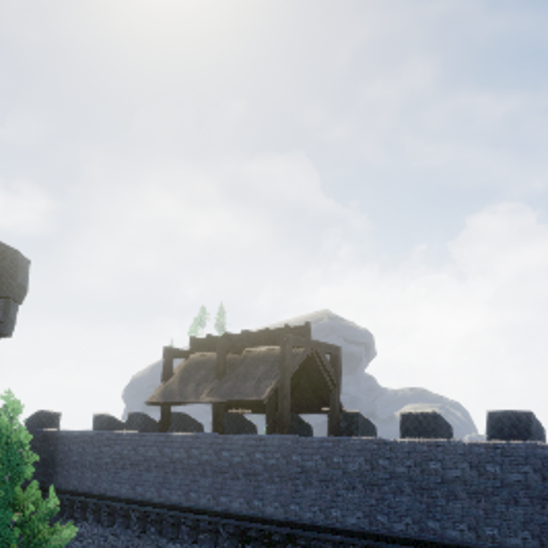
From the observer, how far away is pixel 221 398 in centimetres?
2173

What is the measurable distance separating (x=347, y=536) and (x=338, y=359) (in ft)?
24.1

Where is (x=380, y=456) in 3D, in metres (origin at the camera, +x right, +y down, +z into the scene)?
(2.87, 4.96, 17.21)

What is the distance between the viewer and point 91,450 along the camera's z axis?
85.1 ft

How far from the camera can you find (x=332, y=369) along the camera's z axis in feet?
75.9

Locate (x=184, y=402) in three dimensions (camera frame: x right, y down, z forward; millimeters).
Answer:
(-3171, 4639, 22837)

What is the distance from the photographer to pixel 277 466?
63.7 ft

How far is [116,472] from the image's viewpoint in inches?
967

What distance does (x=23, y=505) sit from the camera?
17.0 m

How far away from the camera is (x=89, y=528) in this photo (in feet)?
84.8

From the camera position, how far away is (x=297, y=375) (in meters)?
23.7

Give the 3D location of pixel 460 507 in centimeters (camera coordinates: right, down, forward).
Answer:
(459, 575, 1542)

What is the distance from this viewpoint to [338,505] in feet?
58.0
